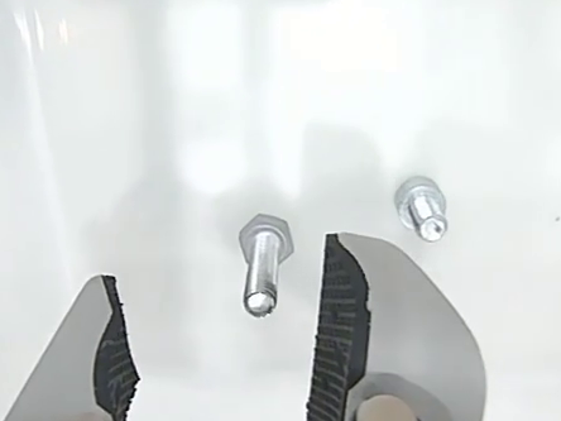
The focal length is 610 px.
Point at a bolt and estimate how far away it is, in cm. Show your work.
Pixel: (264, 240)
Opposite edges: (263, 213), (271, 312)
Size in the image = sqrt((271 - 263)^2 + (312 - 213)^2) = 99 px
Actual size: about 2.8 cm
Depth = focal length * actual size / size in the image = 610 * 2.8 / 99 = 17.3 cm
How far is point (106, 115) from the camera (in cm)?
15.9
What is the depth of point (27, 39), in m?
0.151
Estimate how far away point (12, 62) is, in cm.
15.4
